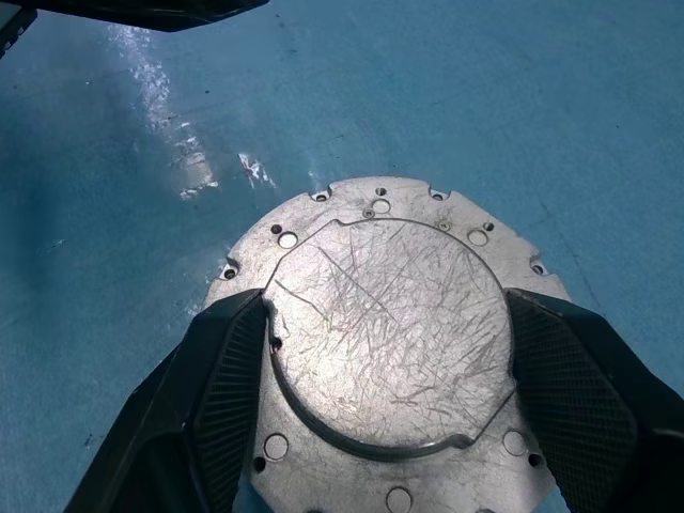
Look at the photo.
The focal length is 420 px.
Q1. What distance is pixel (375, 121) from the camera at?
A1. 19cm

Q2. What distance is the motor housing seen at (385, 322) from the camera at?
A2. 10cm

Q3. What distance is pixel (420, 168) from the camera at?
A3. 18cm

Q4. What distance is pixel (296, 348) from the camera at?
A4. 9cm

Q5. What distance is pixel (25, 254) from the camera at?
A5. 14cm

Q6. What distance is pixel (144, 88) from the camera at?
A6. 18cm

